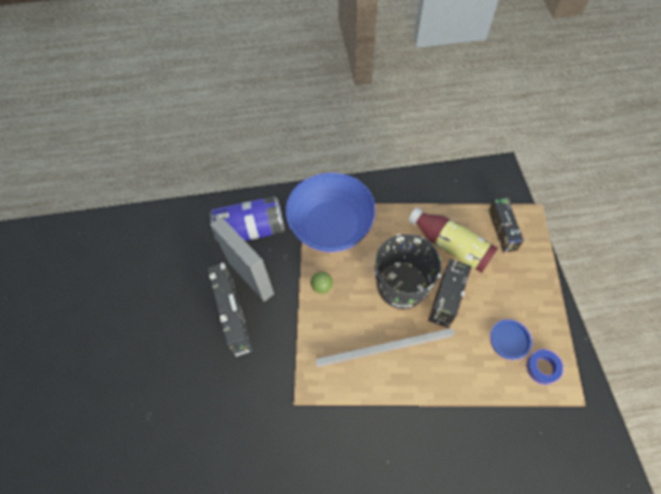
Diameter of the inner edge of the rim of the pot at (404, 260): 104 millimetres
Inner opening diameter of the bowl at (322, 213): 157 millimetres
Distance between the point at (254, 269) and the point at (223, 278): 79 millimetres
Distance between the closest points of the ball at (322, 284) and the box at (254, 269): 67 millimetres
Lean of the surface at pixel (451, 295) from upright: 90 deg
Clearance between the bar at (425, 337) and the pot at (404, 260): 53 millimetres
